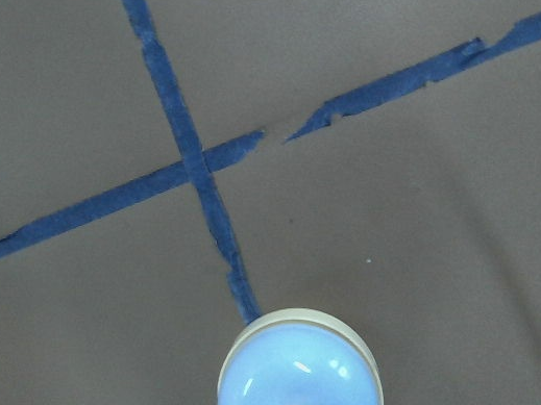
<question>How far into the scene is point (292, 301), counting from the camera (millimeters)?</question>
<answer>205 mm.</answer>
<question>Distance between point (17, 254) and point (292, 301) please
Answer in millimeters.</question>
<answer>128 mm.</answer>
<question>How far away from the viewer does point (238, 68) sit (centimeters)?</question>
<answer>20.6 cm.</answer>
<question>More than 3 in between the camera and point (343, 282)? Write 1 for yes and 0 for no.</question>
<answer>1</answer>
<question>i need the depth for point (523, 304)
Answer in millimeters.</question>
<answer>195 mm.</answer>
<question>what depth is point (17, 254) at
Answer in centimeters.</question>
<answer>21.9 cm.</answer>
